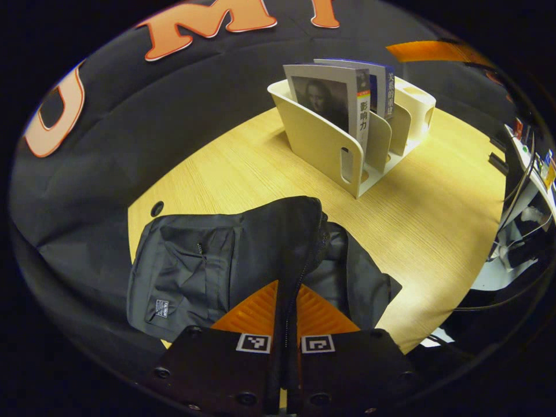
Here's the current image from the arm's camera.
Find the distance between the spot at (127, 219) and the camera. I need it in metres. Format: JSON
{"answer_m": 0.491}
Where along the depth axis is the spot at (193, 90), counting from the camera in metres? Format: JSON
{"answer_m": 0.361}
How much greater is the camera distance to the spot at (141, 220) than to the spot at (167, 103) in metres? Format: JSON
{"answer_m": 0.107}
Of the two, the desk near (424, 214) and the spot at (271, 138), which is closest to the camera? Format: JSON
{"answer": "desk near (424, 214)"}
The spot at (220, 219) and the schoolbag near (193, 272): which one is nearer to the camera? Format: JSON
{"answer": "schoolbag near (193, 272)"}
